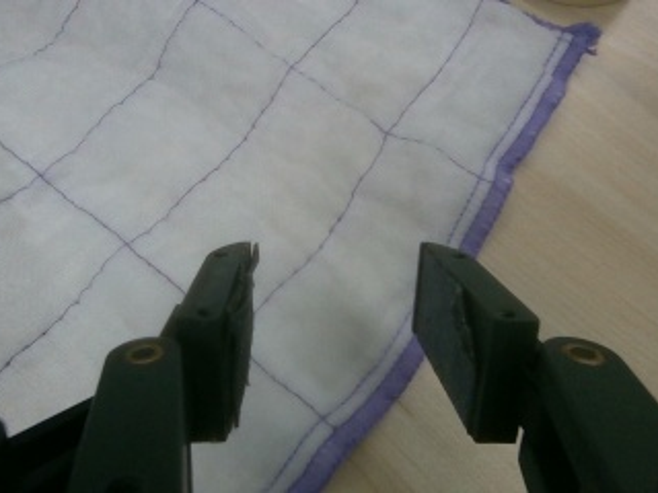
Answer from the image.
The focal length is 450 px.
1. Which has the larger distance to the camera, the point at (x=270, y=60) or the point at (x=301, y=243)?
The point at (x=270, y=60).
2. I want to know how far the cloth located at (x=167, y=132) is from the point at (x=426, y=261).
4.2in.
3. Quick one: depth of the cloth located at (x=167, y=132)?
6.2in.
